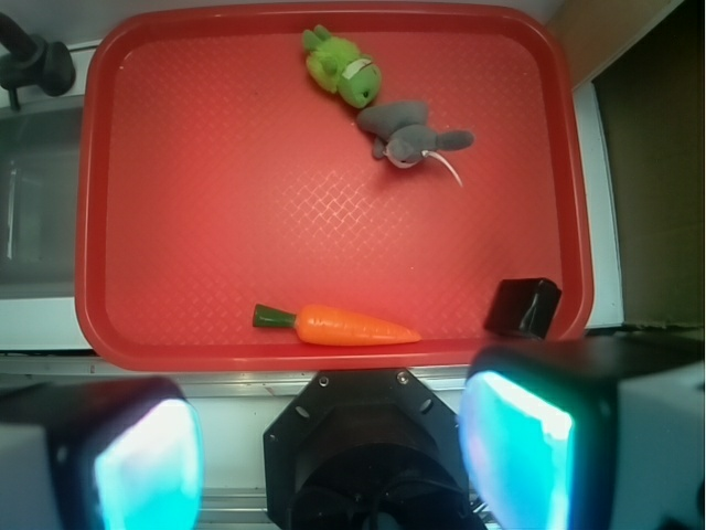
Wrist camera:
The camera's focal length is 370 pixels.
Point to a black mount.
<365, 452>
